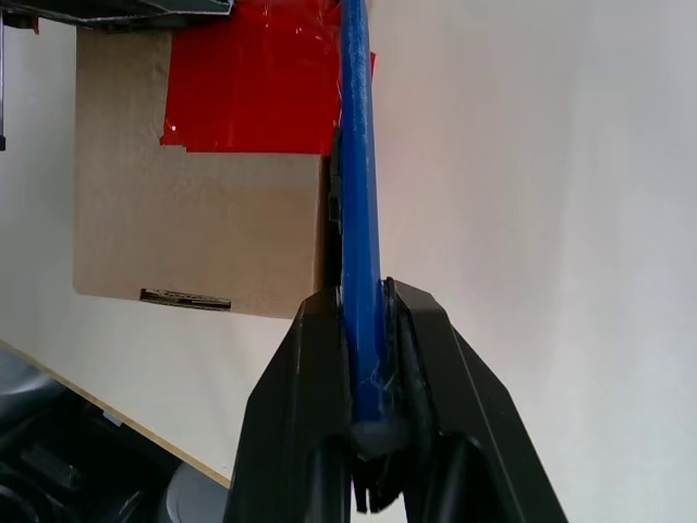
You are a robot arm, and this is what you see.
From point [481, 215] to the red tape at [253, 92] it is 11.0 cm.
Looking through the camera, the red tape at [253, 92] is about 12.3 cm away.
Point [263, 17] and point [303, 45] are 1.5 cm apart.
The range from the camera to point [263, 17] is 12.0 cm.
Point [481, 215] appears at a camera distance of 18.5 cm.
Point [606, 410] lies at a distance from point [562, 316] of about 4.4 cm.
The depth of point [606, 410] is 18.2 cm.
